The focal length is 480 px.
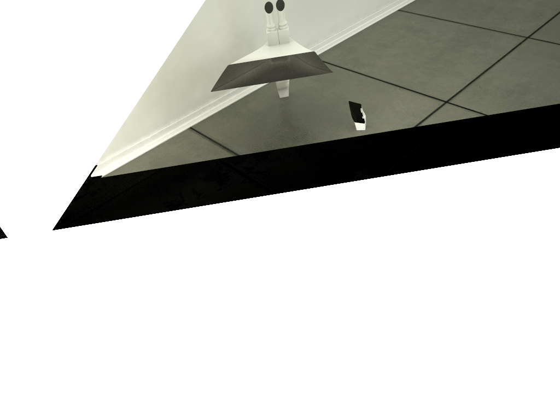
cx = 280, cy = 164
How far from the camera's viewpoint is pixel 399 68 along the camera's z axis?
180 cm

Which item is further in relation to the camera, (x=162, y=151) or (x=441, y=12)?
(x=441, y=12)

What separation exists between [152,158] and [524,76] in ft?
4.19

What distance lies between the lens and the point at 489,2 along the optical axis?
2.19m

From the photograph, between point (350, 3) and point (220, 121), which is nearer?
point (220, 121)

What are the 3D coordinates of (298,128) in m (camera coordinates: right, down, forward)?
(0.06, -0.12, 1.57)

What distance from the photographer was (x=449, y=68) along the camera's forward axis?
5.77ft

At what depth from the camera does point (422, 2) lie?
2.28m

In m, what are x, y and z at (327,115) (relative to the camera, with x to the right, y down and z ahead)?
(0.16, -0.16, 1.61)

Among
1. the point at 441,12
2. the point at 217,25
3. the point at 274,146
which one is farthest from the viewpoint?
the point at 441,12

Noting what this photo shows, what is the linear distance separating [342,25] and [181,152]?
3.13 ft

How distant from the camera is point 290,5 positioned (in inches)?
70.9

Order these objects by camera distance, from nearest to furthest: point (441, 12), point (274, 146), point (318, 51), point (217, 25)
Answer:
point (274, 146)
point (217, 25)
point (318, 51)
point (441, 12)

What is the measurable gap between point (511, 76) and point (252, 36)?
3.00 ft

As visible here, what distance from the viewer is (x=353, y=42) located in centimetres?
203

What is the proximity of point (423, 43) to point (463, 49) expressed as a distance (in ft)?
0.53

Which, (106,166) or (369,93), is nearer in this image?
(106,166)

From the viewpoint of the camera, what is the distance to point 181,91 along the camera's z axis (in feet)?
5.27

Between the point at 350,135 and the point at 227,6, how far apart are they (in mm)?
598

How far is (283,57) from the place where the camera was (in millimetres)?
1605

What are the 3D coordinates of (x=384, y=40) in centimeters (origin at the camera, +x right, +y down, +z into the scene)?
(43, -52, 201)

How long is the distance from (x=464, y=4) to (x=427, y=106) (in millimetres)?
904

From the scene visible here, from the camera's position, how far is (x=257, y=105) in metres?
1.71
